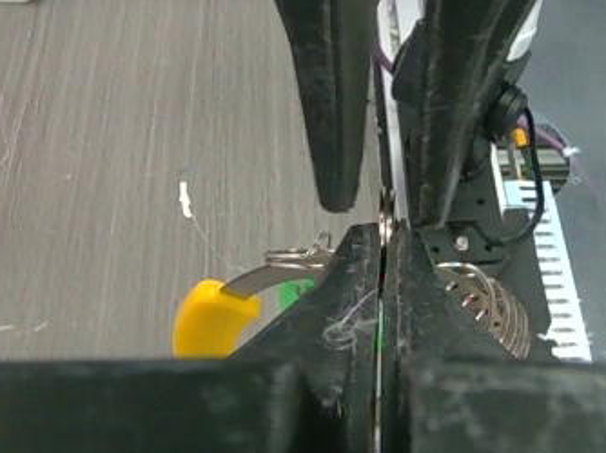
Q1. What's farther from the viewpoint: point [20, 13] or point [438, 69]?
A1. point [20, 13]

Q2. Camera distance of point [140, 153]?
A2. ~22.5 in

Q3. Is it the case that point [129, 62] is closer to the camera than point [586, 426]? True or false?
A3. false

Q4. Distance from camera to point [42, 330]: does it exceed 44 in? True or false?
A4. false

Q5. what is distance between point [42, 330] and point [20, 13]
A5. ~11.9 in

